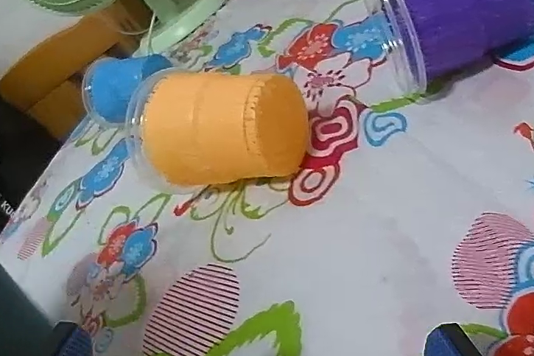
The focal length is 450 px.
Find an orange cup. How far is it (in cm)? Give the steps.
Position in the image: (197, 127)
Opposite edges: (218, 72), (218, 184)
Size in pixels = 184 - 72 = 112 px
True size ~ 6.0 cm
Distance from the camera = focal length * true size / size in pixels = 450 * 6.0 / 112 = 24.1 cm
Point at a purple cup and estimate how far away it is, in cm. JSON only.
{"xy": [451, 7], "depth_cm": 17.4}
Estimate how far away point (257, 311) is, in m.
0.19
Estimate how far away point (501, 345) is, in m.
0.12
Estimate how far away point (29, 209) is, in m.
0.51
